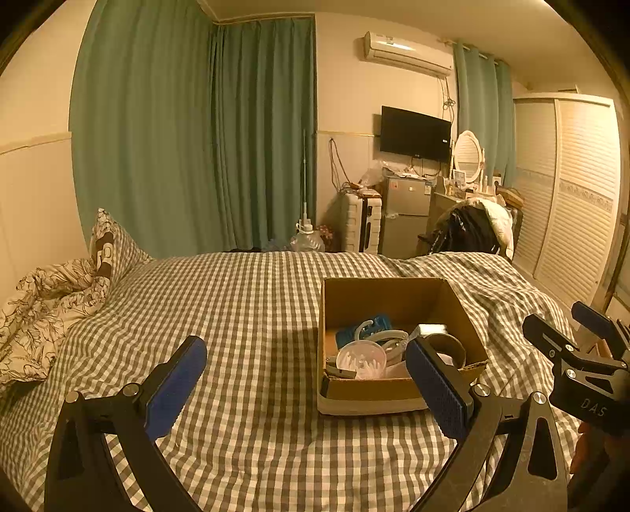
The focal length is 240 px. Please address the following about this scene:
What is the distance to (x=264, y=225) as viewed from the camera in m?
2.265

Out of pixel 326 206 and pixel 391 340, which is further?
pixel 326 206

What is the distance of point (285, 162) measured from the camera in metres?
2.050

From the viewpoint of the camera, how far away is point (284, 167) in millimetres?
2070

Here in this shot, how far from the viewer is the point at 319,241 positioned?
67.87 inches

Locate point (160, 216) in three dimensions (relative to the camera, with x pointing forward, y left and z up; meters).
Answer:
(1.133, 0.796, 0.294)

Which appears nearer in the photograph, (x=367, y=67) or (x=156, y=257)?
(x=156, y=257)

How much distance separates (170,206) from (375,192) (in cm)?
143.4

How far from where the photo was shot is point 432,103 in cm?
167.9

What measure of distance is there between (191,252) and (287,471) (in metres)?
1.577

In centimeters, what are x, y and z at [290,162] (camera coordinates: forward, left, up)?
(204.5, 14.1, 97.8)

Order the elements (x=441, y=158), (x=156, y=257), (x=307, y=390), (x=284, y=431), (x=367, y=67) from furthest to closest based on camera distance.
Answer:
(x=441, y=158) → (x=367, y=67) → (x=156, y=257) → (x=307, y=390) → (x=284, y=431)

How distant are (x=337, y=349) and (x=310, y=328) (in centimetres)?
6.7

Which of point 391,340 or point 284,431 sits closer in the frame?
point 284,431

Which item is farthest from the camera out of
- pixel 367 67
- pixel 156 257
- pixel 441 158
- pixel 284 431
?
pixel 441 158

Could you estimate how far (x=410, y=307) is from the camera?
1.328 feet

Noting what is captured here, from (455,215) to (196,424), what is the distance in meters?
1.445

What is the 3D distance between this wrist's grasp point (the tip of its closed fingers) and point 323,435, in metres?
0.221

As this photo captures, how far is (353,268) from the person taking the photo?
1.975 ft

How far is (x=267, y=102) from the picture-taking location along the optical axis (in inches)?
69.59

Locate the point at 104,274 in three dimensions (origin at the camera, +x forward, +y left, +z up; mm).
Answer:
(424, 471, -10)

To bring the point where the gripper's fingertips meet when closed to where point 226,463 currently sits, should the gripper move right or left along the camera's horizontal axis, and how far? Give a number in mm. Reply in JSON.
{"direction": "left", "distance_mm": 101}

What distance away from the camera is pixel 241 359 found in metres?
0.373

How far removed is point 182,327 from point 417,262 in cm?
63.3

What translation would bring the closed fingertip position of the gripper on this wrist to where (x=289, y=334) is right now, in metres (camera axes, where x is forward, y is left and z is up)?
(0.294, 0.028, -0.080)

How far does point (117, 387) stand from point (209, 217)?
5.910 feet

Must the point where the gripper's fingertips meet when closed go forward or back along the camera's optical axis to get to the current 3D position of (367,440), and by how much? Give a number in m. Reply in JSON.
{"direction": "forward", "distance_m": 0.113}
